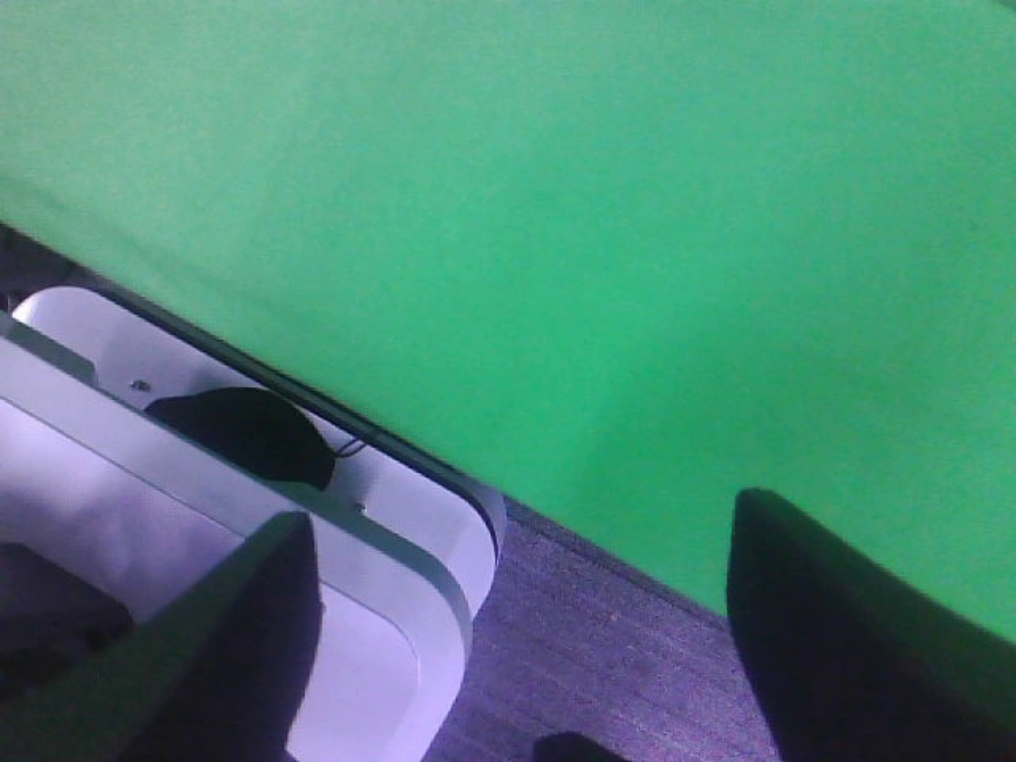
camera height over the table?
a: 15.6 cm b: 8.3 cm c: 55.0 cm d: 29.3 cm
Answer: d
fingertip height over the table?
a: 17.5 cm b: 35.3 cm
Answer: a
